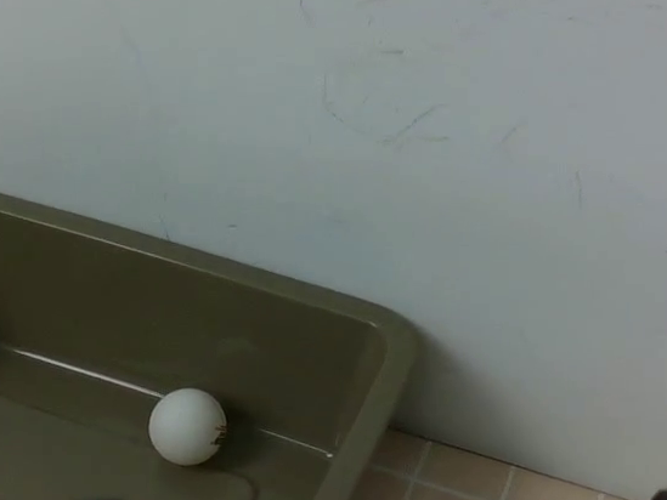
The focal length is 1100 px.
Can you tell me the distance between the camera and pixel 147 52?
51.6cm

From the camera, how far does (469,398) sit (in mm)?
581

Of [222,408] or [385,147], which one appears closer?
[385,147]

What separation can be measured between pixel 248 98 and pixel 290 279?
10.4 centimetres

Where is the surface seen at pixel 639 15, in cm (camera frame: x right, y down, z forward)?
(11.6, -8.9, 41.8)

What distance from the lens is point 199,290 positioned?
0.576 meters

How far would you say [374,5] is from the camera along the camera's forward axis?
1.499ft

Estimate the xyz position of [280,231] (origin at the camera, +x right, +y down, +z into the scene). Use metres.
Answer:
(-0.027, -0.009, 0.556)

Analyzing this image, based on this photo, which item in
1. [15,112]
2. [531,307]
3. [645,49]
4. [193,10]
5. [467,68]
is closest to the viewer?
[645,49]

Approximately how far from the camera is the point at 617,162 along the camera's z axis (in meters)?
0.460

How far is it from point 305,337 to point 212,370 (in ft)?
0.221

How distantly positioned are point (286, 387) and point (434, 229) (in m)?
0.130

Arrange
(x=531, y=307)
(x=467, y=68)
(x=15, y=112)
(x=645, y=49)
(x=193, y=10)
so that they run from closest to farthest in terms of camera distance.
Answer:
(x=645, y=49), (x=467, y=68), (x=193, y=10), (x=531, y=307), (x=15, y=112)

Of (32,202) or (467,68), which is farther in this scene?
(32,202)

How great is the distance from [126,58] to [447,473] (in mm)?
271

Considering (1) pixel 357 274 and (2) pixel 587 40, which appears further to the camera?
(1) pixel 357 274

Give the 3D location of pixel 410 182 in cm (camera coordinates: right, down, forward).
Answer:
(3.5, -3.1, 50.7)

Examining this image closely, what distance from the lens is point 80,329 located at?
622mm

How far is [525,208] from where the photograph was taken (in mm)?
493

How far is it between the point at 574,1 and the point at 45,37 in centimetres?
25.4

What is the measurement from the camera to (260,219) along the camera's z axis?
1.822ft

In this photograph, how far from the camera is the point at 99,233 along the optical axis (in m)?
0.588

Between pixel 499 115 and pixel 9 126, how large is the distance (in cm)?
26.4
